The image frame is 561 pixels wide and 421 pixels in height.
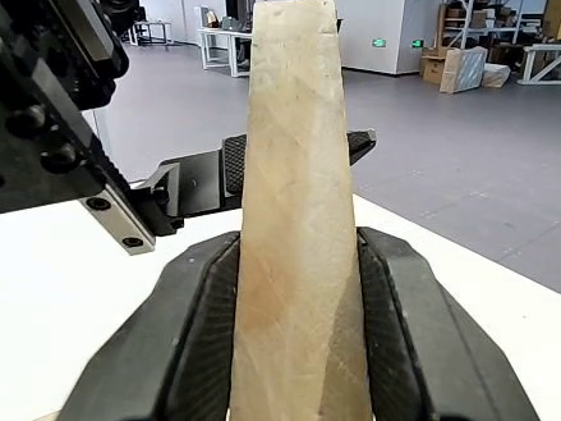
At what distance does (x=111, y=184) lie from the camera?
0.367ft

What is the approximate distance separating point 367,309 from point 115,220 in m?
0.086

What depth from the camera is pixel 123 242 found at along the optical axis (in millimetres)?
140

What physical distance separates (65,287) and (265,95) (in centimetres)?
42.5

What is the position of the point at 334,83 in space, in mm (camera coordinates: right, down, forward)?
(16, -38, 116)

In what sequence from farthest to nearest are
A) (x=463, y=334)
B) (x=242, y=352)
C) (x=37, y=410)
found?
(x=37, y=410) → (x=242, y=352) → (x=463, y=334)

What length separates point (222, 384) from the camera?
76 mm

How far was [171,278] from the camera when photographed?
0.075 m

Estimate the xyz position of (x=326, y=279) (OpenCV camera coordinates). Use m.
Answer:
(0.010, 0.016, 0.086)

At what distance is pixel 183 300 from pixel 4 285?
49.1cm

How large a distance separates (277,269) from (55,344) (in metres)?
0.365

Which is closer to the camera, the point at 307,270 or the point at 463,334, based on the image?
the point at 463,334

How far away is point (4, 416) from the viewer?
0.300 m

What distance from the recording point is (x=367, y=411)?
75 millimetres

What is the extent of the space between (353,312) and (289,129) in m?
0.054

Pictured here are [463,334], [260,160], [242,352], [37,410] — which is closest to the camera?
[463,334]

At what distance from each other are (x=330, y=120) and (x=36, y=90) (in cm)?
7.0

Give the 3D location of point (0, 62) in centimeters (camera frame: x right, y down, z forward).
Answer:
(-5.1, -2.7, 7.3)

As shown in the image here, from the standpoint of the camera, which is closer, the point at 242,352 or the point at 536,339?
the point at 242,352

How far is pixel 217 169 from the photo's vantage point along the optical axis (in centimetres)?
16.1

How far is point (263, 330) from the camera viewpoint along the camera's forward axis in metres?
0.083

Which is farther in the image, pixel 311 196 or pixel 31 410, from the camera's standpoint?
pixel 31 410

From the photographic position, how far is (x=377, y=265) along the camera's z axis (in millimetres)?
77
